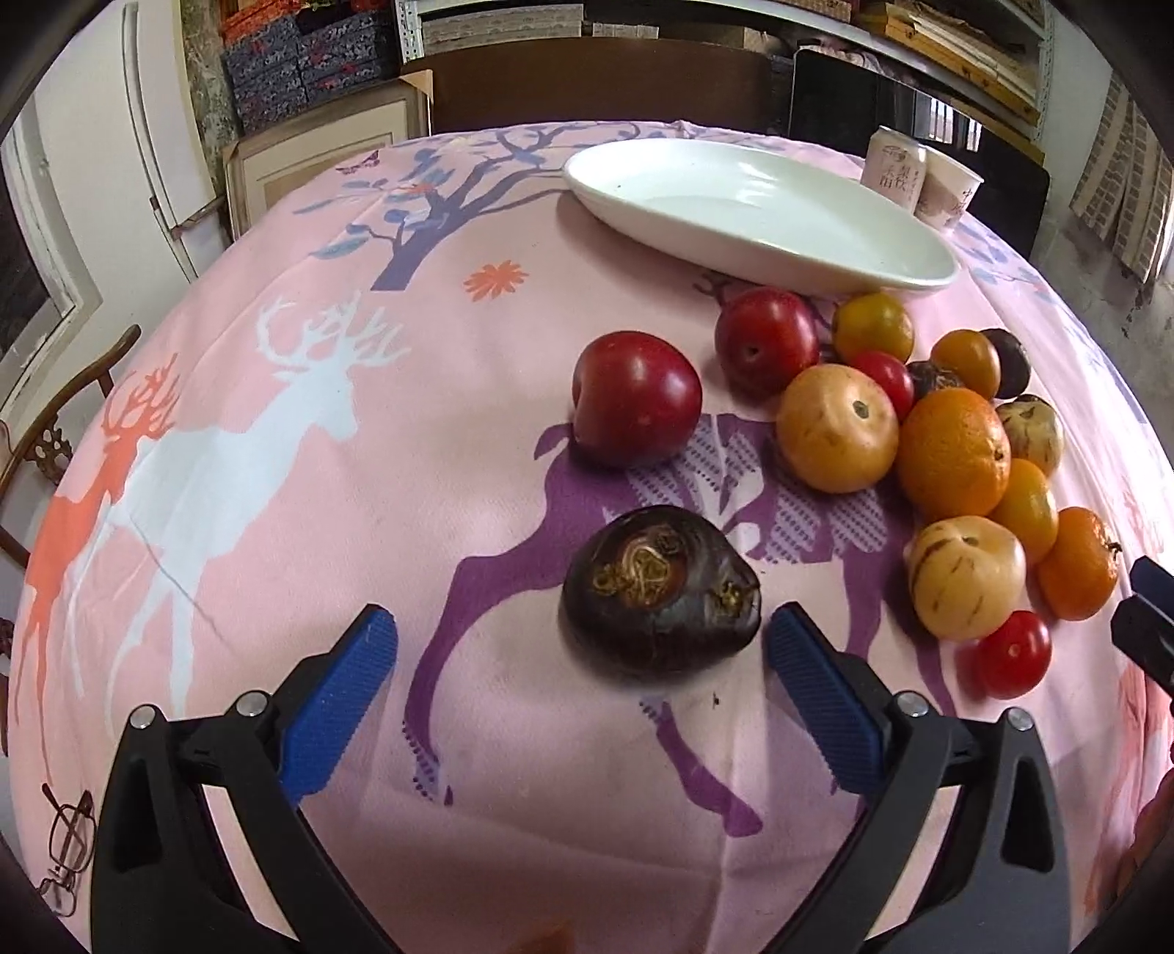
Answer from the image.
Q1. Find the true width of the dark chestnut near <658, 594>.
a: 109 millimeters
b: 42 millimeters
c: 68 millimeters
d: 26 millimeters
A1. b

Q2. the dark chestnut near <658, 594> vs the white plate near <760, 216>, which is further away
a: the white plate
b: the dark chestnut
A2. a

